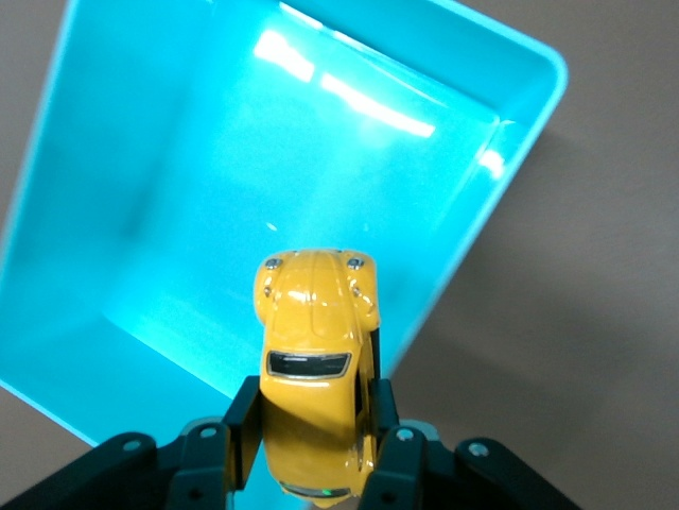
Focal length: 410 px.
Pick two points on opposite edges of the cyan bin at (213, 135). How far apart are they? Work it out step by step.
Real size ≈ 26.4 cm
Edge pixels: (7, 222), (484, 222)
Apparent size = 484 - 7 = 477 px
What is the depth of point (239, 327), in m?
0.34
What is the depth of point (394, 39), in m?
0.26
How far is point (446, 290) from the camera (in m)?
0.31
